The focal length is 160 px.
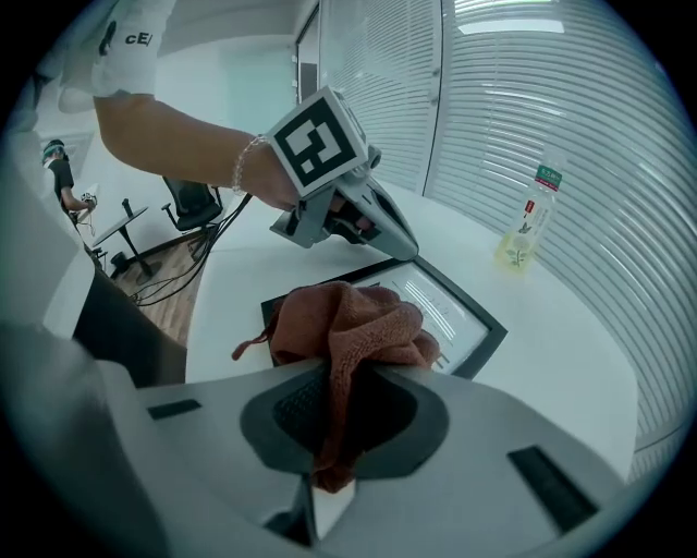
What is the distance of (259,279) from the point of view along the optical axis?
190mm

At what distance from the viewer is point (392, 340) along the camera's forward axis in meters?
0.089

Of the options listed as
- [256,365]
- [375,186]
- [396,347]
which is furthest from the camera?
[375,186]

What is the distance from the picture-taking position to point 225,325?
14.0 cm

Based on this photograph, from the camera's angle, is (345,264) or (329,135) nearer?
(329,135)

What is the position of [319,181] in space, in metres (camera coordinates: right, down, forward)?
(-0.023, -0.076, 0.118)

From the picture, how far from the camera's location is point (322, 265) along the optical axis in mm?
213

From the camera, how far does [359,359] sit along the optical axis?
3.33 inches

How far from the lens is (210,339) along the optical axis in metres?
0.126

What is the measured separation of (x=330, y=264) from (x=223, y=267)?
15.8 centimetres

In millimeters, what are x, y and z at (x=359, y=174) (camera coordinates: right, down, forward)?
(10, -95, 139)

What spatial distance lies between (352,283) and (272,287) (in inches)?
3.64

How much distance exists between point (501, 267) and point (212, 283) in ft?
1.468

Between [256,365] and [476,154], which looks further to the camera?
[476,154]

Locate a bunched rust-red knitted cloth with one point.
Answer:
(350, 328)

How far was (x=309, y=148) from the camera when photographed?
0.338 ft

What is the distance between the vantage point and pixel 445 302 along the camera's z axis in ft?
0.540

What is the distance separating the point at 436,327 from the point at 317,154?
17.9 cm
